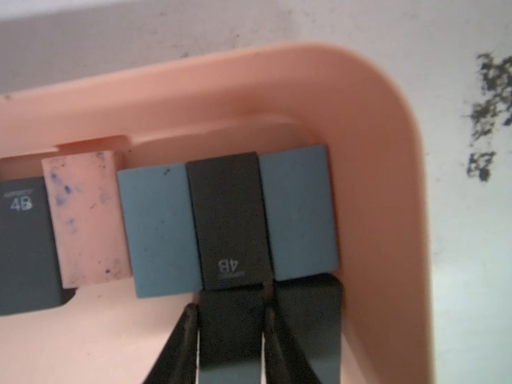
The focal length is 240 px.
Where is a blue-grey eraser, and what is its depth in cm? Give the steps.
Position in the image: (156, 227)
Edges: (151, 167), (169, 295)
Size in pixels = sqrt((169 - 151)^2 + (295 - 167)^2) = 129 px
Real size: about 4.4 cm
Distance from the camera = focal length * real size / size in pixels = 240 * 4.4 / 129 = 8.2 cm
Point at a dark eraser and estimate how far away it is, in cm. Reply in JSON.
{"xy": [230, 340], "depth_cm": 8.8}
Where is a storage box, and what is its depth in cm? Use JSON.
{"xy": [399, 146], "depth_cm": 5.7}
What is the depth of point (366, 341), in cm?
8.3
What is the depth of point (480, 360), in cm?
10.7
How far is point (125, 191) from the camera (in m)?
0.083
